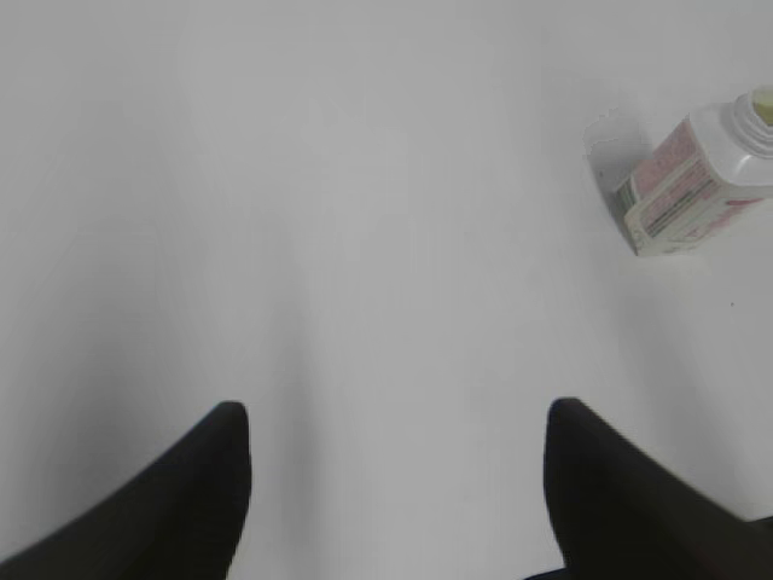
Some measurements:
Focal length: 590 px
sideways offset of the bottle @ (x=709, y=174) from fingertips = 16.4 centimeters right.
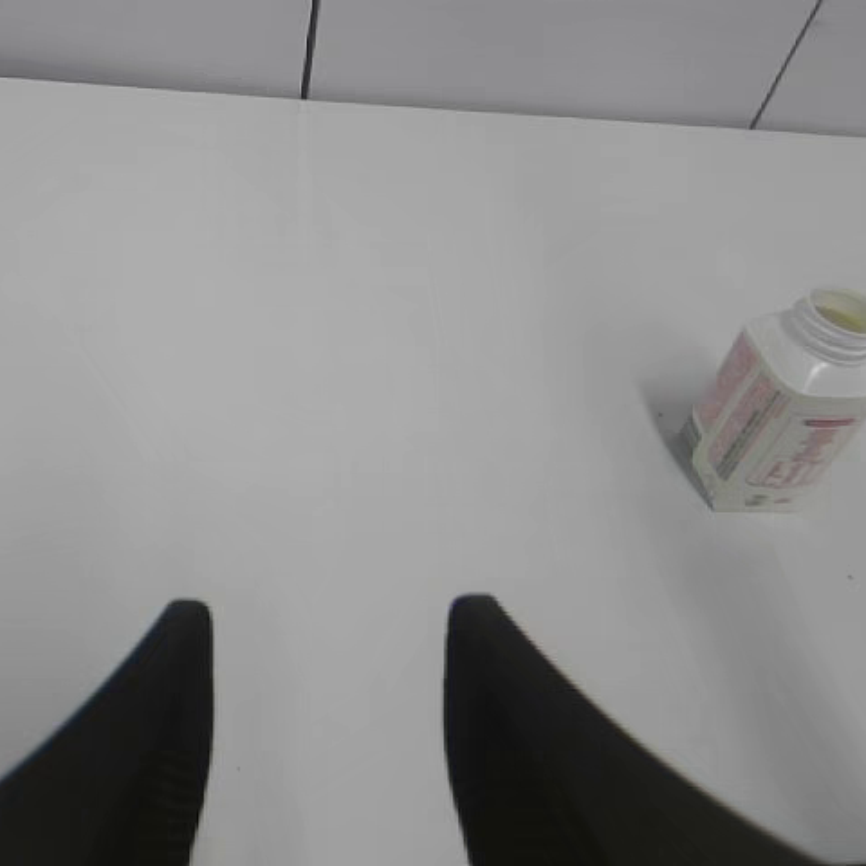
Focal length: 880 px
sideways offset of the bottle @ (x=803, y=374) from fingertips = 20.7 centimeters right.
